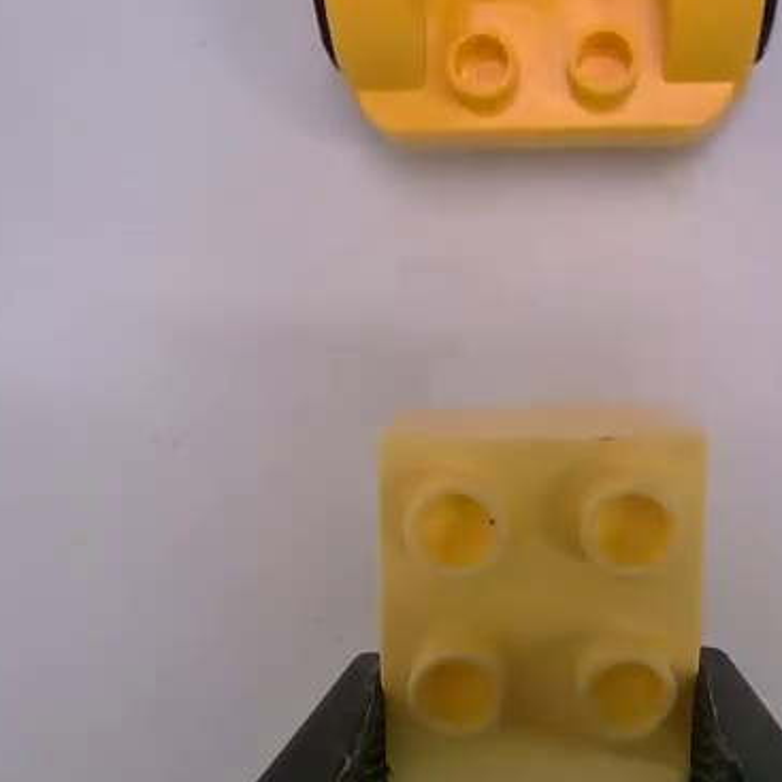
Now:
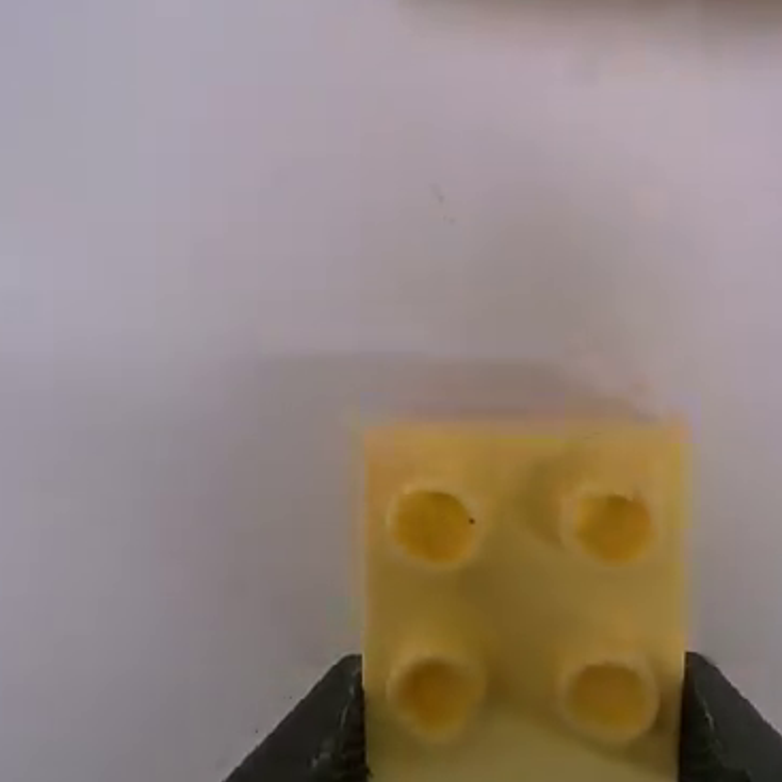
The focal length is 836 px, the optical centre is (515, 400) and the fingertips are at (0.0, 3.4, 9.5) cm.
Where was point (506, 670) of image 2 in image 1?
[525, 667]
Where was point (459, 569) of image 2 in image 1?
[479, 571]
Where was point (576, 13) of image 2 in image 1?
[519, 183]
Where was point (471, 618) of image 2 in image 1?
[492, 618]
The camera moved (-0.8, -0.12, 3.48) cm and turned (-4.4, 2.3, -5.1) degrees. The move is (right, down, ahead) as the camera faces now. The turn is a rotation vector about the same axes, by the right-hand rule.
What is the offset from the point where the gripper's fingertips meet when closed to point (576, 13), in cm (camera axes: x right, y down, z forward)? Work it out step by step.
Same point in image 1: (519, 183)
Lens distortion: small
With the camera's turn undone = (519, 183) rotated by (4.4, -2.3, 5.1) degrees = (508, 113)
Parallax in y = 113 − 13 = 100 px
Pixels from centre = 113 − 400 = -287 px
Depth = (focal length × move down − pixels from centre × move ahead) ÷ parallax = (836 × (-0.12) − (-287) × 3.48) ÷ 100 = (-100.32 − (-998.76)) ÷ 100 = 898.44 ÷ 100 = 9.0 cm
Right of the camera = (x − centre x) × depth ÷ focal length = (576 − 515) × 9.0 ÷ 836 = 0.7 cm
Down from the camera = (y − centre y) × depth ÷ focal length = (13 − 400) × 9.0 ÷ 836 = -4.2 cm
Offset = (right, down, depth) − fingertips = (0.7, -4.2, 9.0) − (0.0, 3.4, 9.5) = (0.7, -7.6, -0.5) cm
Would closing now pinch that exact spot? no
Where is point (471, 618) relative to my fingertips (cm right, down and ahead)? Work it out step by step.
Same point in image 1: (492, 618)
Lens distortion: small
With the camera's turn undone = (492, 618) rotated by (4.4, -2.3, 5.1) degrees = (443, 547)
Parallax in y = 547 − 618 = -71 px
Pixels from centre = 547 − 400 = 147 px
Depth = (focal length × move down − pixels from centre × move ahead) ÷ parallax = (836 × (-0.12) − 147 × 3.48) ÷ (-71) = (-100.32 − 511.56) ÷ (-71) = -611.88 ÷ (-71) = 8.6 cm
Right of the camera = (x − centre x) × depth ÷ focal length = (471 − 515) × 8.6 ÷ 836 = -0.5 cm
Down from the camera = (y − centre y) × depth ÷ focal length = (618 − 400) × 8.6 ÷ 836 = 2.2 cm
Offset = (right, down, depth) − fingertips = (-0.5, 2.2, 8.6) − (0.0, 3.4, 9.5) = (-0.5, -1.2, -0.9) cm
Would closing now pinch that exact spot? maybe
